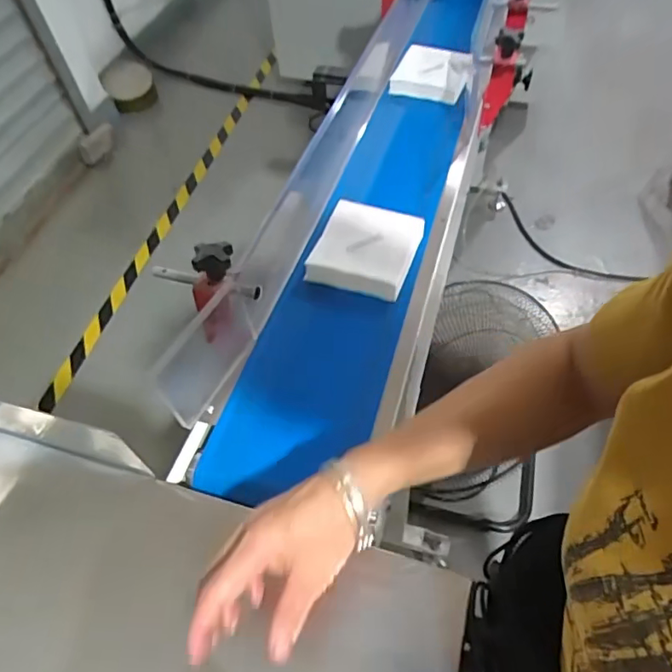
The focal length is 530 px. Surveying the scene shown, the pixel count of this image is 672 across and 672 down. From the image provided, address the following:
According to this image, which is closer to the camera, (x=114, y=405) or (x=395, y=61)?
(x=395, y=61)

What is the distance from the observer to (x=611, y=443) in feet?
0.834

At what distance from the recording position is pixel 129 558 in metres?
0.600

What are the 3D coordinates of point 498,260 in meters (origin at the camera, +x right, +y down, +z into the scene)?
(0.528, -0.246, 1.687)

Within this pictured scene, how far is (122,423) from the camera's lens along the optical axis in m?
1.633

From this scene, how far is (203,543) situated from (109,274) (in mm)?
1725

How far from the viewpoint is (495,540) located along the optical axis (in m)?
1.281

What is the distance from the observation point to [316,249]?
0.647m

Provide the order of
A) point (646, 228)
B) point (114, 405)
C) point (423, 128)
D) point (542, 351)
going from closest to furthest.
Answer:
point (542, 351)
point (423, 128)
point (114, 405)
point (646, 228)

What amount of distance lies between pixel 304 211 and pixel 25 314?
5.877 feet

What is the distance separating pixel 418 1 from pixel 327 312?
866 mm

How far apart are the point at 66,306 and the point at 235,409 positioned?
1827 millimetres

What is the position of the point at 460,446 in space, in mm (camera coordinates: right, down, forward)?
(93, 82, 395)

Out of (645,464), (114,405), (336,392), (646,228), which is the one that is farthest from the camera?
(646,228)

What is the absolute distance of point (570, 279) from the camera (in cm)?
170.5

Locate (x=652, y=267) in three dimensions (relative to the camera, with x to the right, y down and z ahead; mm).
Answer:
(1105, -241, 1786)

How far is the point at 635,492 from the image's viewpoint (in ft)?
0.788

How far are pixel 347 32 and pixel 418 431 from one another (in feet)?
6.855

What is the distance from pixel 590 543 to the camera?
26.4cm

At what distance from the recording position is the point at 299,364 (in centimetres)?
61.3

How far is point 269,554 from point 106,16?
246.6cm

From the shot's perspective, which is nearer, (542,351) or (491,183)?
(542,351)
